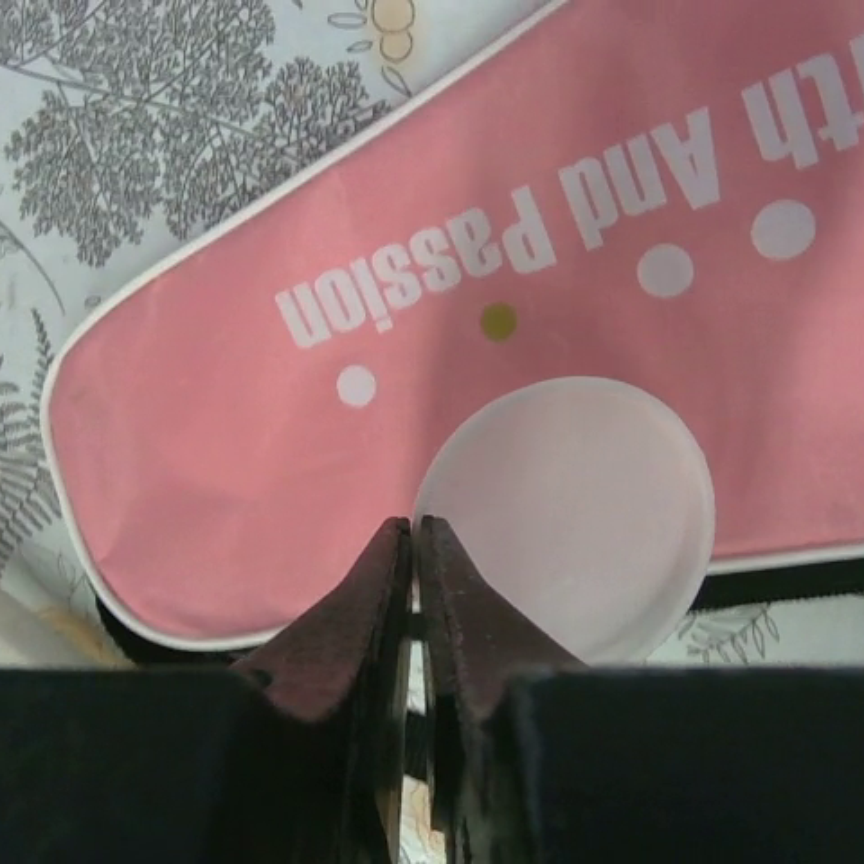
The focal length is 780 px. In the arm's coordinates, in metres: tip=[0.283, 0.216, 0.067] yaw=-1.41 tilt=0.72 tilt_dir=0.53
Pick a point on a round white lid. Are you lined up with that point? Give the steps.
Round white lid: at (569, 504)
Spot straight below the gripper: (476, 475)
Error right in the image ~ 0.027 m
Error up in the image ~ 0.004 m
Image right, in the arm's axes = (cos(yaw), sin(yaw)) = (cos(-1.41), sin(-1.41)) = (0.160, -0.987)
Image up, in the arm's axes = (-sin(yaw), cos(yaw)) = (0.987, 0.160)
Move = error right * image right + error up * image up = 0.027 * (0.160, -0.987) + 0.004 * (0.987, 0.160) = (0.008, -0.026) m
Target = tip + move = (0.283, 0.216) + (0.008, -0.026) = (0.291, 0.190) m
Distance to move = sqrt(0.008**2 + (-0.026)**2) = 0.027 m
Lined up (within 0.02 m)? 0.027 >= 0.02, so no
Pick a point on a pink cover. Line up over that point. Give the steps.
Pink cover: at (657, 164)
Spot straight below the gripper: (476, 475)
Error right in the image ~ 0.040 m
Error up in the image ~ 0.071 m
Image right, in the arm's axes = (cos(yaw), sin(yaw)) = (cos(-1.41), sin(-1.41)) = (0.160, -0.987)
Image up, in the arm's axes = (-sin(yaw), cos(yaw)) = (0.987, 0.160)
Move = error right * image right + error up * image up = 0.040 * (0.160, -0.987) + 0.071 * (0.987, 0.160) = (0.076, -0.028) m
Target = tip + move = (0.283, 0.216) + (0.076, -0.028) = (0.359, 0.188) m
Distance to move = sqrt(0.076**2 + (-0.028)**2) = 0.081 m
Lined up to begin with (within 0.02 m)? 0.081 >= 0.02, so no
